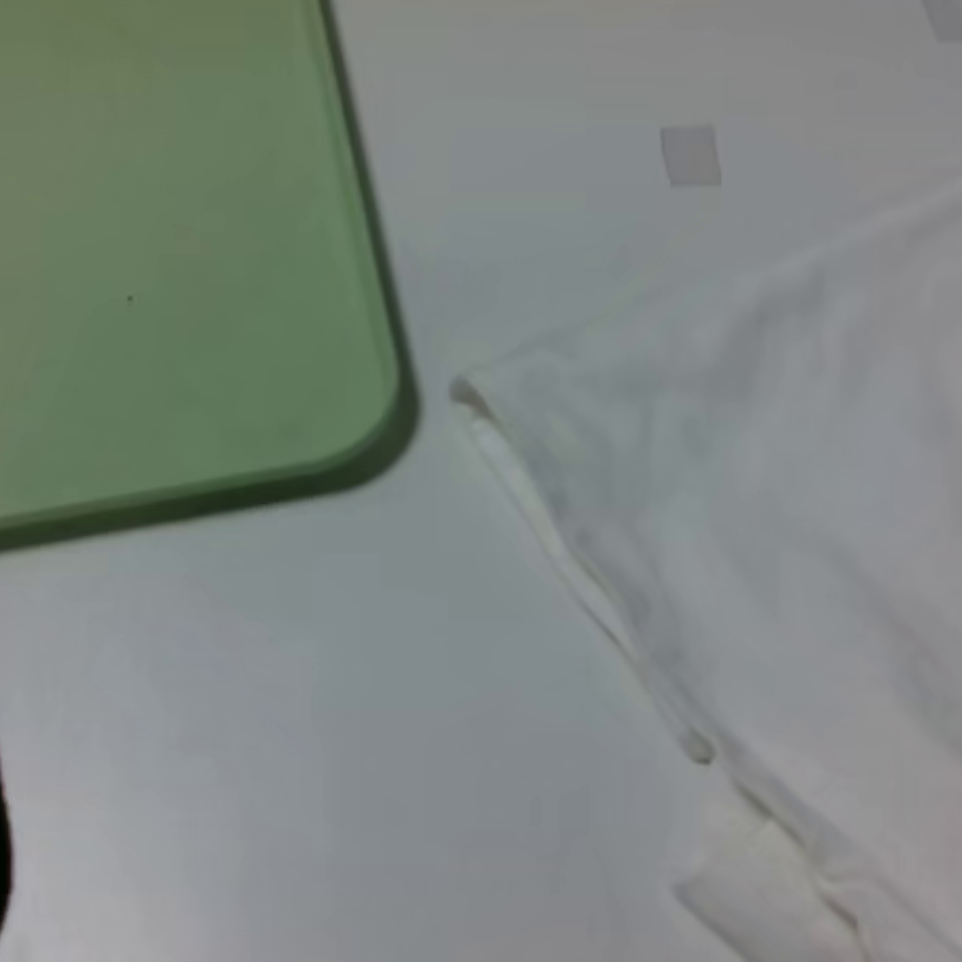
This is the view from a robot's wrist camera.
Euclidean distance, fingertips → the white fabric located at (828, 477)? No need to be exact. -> About 29 cm.
